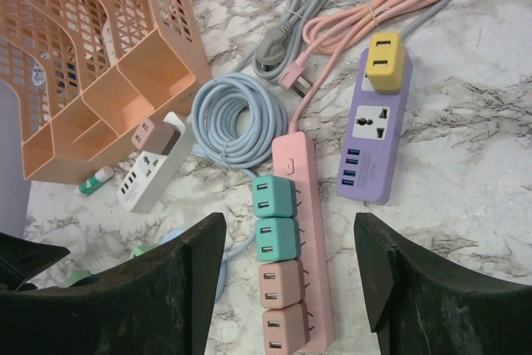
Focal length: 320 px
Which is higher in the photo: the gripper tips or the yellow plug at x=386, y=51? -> The yellow plug at x=386, y=51
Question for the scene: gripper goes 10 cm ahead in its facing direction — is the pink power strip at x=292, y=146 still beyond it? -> Yep
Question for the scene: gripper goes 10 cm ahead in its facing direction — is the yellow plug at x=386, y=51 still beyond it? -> Yep
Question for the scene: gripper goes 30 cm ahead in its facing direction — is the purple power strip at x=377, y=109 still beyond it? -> Nope
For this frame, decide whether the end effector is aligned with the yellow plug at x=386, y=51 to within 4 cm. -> Nope
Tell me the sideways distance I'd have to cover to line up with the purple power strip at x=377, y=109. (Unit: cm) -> 8 cm to the right
